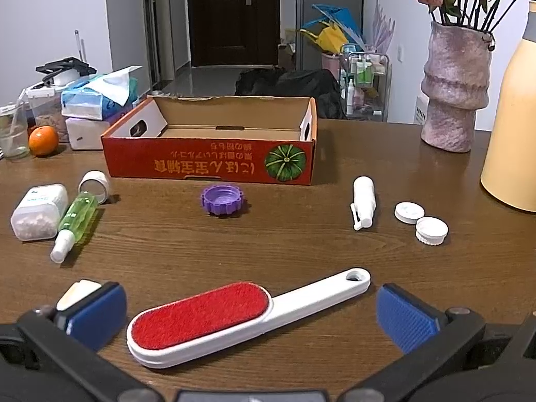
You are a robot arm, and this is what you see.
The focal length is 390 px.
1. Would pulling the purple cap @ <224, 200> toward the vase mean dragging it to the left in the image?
no
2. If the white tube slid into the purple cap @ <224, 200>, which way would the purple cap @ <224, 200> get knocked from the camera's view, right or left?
left
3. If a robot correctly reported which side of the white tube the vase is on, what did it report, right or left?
right
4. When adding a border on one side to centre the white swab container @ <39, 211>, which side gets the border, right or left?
left
